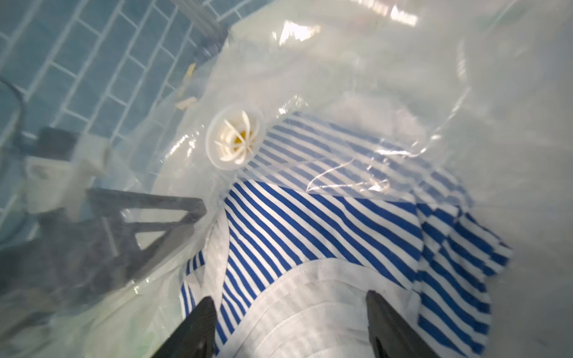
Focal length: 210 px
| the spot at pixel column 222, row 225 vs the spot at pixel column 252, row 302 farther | The spot at pixel column 222, row 225 |
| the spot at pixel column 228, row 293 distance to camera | 0.198 m |
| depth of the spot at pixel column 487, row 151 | 0.134 m |
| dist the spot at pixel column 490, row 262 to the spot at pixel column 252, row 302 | 0.166 m |
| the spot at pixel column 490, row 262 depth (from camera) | 0.116 m |
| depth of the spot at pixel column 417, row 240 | 0.136 m |
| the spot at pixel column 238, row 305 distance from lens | 0.186 m |
